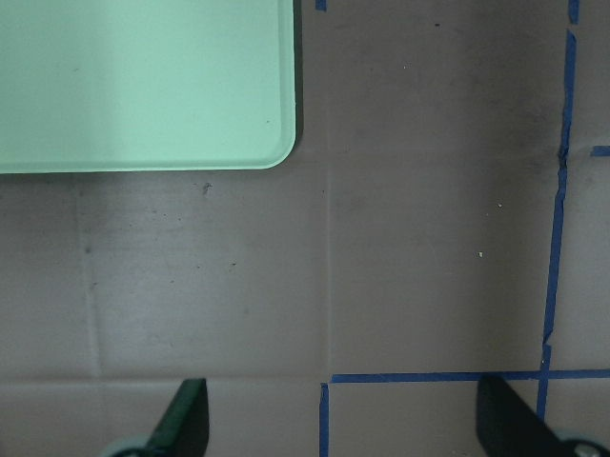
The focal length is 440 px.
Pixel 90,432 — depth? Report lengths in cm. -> 49.1 cm.
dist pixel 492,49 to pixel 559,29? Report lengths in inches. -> I get 2.6 in.
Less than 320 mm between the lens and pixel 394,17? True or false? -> false
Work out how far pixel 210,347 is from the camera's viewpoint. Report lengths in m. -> About 0.471 m.
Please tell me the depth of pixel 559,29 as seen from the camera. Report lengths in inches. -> The depth is 16.3 in.
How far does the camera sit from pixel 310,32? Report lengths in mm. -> Somewhere near 415 mm.
